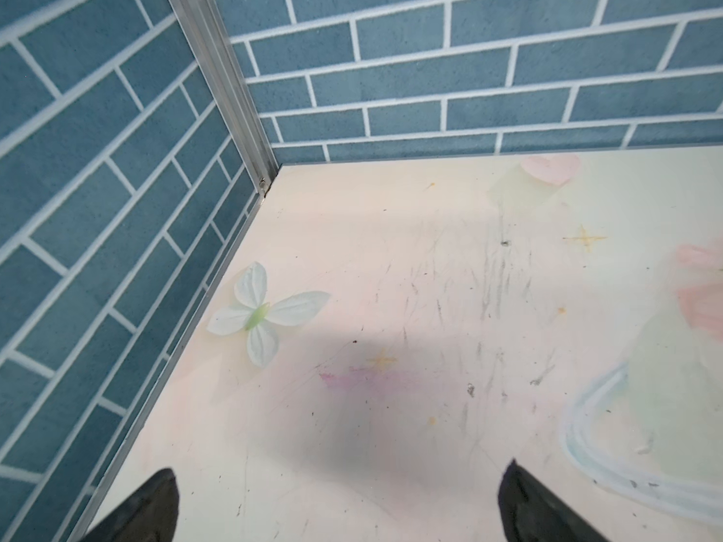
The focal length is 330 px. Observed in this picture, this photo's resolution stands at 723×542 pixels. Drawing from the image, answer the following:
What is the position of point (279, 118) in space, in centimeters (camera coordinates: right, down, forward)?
(-11.2, -18.8, 44.1)

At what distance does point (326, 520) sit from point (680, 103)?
0.46m

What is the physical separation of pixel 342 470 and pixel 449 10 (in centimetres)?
37.9

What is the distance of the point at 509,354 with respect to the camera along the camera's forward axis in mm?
243

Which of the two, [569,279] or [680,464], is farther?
[569,279]

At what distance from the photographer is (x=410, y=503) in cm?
19.4

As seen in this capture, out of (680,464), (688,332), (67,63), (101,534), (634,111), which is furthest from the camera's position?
(634,111)

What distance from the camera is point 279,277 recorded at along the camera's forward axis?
0.32 metres

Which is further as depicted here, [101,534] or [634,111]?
[634,111]

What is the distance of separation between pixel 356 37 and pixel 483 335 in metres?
0.31

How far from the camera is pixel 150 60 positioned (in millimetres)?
331

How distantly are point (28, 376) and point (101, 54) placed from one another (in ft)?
0.85

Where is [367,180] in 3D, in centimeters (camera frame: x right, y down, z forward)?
(0.4, -9.7, 39.4)

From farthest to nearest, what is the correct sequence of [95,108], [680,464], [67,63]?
[95,108]
[67,63]
[680,464]

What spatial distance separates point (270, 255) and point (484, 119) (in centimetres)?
27.9

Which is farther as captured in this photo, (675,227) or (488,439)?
(675,227)

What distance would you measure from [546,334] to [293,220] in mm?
266

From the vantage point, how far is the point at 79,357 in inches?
10.51

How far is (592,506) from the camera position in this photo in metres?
0.18

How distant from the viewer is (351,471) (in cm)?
20.9

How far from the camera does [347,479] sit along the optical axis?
20.7 cm

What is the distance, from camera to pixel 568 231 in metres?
0.30

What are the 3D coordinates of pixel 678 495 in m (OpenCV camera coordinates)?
(0.170, 0.112, 0.183)
